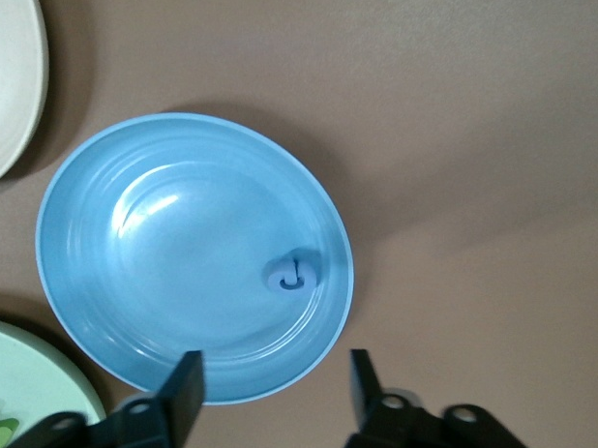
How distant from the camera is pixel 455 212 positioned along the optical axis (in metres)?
0.238

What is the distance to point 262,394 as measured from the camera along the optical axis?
0.836ft

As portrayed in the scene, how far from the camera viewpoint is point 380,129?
22.4 cm

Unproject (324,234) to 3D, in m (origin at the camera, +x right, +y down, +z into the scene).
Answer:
(0.016, 0.007, 0.230)

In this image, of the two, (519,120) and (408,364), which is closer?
(519,120)

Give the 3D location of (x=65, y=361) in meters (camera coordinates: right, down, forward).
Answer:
(-0.174, 0.102, 0.276)

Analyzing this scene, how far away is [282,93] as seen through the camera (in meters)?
0.220

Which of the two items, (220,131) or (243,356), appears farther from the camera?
(243,356)

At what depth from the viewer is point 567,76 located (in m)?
0.209

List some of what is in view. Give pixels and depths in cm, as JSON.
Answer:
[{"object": "blue letter", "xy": [294, 276], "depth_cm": 24.2}]

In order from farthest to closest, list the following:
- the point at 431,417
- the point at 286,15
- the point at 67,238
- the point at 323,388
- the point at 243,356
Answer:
the point at 323,388
the point at 243,356
the point at 67,238
the point at 286,15
the point at 431,417

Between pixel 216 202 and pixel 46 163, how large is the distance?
0.114 metres

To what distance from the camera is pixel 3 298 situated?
27.7 cm

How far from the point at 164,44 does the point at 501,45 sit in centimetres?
19.0

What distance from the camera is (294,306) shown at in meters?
0.253

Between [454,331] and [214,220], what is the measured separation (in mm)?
186

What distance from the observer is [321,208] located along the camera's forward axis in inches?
8.74

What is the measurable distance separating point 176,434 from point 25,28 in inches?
8.99
